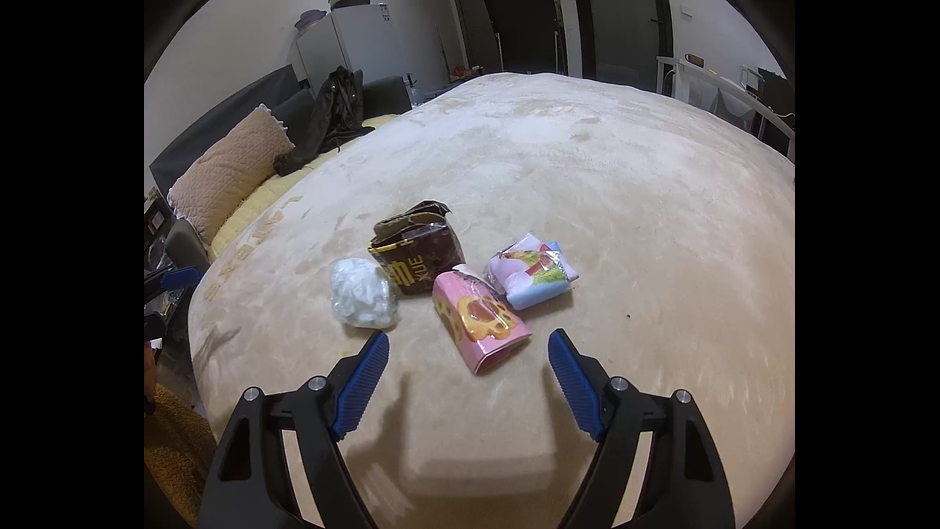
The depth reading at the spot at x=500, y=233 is 8.1 in.
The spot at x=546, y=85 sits 23.6 in from the camera.
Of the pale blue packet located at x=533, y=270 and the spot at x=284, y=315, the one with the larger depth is the spot at x=284, y=315.
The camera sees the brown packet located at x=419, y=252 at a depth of 6.1 in.
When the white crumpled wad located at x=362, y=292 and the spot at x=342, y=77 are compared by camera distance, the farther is the spot at x=342, y=77.
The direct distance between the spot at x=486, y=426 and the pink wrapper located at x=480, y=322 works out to 2.3 in.
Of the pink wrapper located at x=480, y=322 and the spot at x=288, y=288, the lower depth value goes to the pink wrapper located at x=480, y=322.
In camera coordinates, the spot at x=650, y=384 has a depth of 4.3 in.
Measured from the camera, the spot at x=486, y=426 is 4.6 in away.
